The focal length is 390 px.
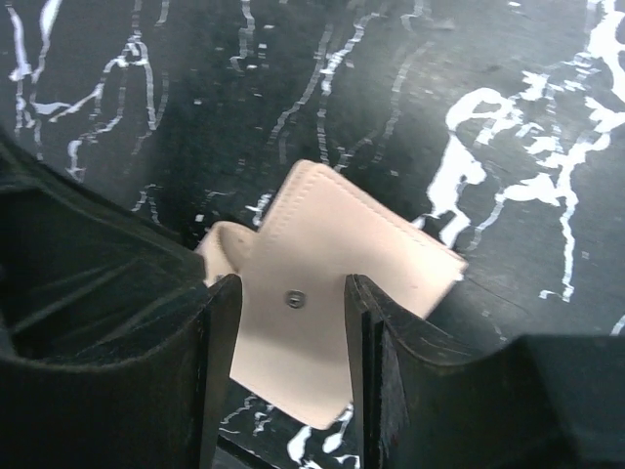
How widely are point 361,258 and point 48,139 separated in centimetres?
16.9

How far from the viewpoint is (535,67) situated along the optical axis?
0.136m

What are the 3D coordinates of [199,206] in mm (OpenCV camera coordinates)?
(-54, -15, 182)

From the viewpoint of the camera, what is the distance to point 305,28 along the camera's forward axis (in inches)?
5.95

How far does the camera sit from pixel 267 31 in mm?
155

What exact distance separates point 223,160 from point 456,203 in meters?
0.102

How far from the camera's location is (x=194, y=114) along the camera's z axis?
0.171 m

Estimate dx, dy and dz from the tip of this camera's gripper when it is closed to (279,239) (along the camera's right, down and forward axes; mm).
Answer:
(-5, -16, 7)

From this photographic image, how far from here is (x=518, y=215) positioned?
0.492 ft

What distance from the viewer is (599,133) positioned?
0.449 feet

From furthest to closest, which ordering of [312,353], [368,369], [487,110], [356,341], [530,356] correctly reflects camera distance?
1. [312,353]
2. [487,110]
3. [356,341]
4. [368,369]
5. [530,356]

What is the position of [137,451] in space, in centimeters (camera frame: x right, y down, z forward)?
(-2.9, 3.5, 6.3)

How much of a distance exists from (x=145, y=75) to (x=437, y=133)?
131 mm

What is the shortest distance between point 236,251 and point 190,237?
28mm

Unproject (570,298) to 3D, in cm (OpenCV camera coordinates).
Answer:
(10.4, 2.4, 15.3)

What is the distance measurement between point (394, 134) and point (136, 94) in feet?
0.387

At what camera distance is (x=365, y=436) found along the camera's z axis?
10.9 cm

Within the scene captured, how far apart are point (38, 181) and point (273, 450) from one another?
178 millimetres

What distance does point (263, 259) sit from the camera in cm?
16.0

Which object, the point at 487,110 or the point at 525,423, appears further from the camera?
the point at 487,110

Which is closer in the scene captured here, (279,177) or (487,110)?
(487,110)

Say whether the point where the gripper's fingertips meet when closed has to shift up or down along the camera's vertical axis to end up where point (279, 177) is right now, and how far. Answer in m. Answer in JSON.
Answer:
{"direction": "up", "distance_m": 0.043}

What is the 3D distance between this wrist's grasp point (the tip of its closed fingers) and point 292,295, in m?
0.012

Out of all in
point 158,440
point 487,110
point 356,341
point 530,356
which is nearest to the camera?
point 530,356

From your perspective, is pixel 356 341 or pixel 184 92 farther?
pixel 184 92

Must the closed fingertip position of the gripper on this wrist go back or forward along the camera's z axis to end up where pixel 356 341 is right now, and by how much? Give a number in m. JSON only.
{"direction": "back", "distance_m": 0.026}

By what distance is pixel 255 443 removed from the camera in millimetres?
211
